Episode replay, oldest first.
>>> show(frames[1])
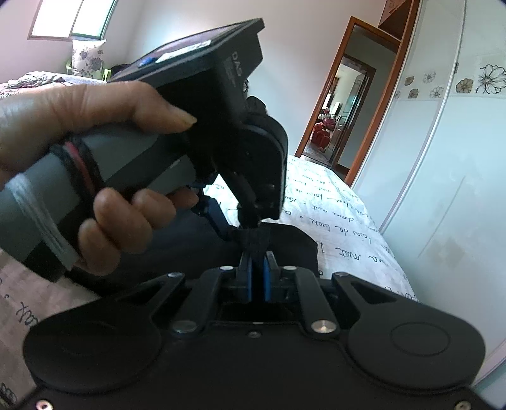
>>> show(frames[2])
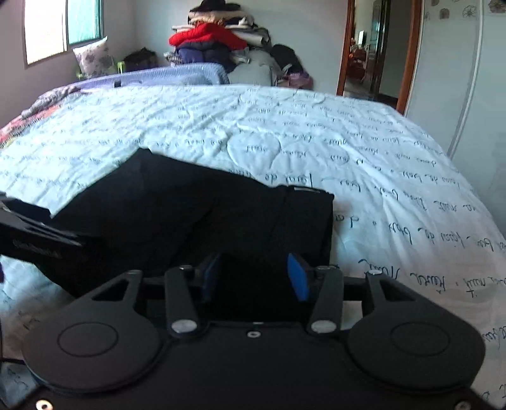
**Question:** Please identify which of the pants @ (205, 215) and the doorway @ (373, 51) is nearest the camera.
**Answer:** the pants

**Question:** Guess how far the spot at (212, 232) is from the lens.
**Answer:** 18.8 cm

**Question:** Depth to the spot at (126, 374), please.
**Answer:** 3.6 cm

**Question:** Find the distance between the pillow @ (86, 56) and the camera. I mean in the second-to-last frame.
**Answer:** 166.4 cm

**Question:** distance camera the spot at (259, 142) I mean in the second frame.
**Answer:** 37.0 cm

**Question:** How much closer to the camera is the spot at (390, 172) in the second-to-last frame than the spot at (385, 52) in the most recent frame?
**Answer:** 173.6 cm

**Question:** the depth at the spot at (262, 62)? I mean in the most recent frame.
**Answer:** 186.5 cm

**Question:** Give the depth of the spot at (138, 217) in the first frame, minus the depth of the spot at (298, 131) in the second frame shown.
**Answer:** -29.4 cm

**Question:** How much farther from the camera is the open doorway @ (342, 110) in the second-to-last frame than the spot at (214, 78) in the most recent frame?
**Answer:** 287.3 cm

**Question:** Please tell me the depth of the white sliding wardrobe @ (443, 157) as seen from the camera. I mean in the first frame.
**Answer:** 63.0 cm

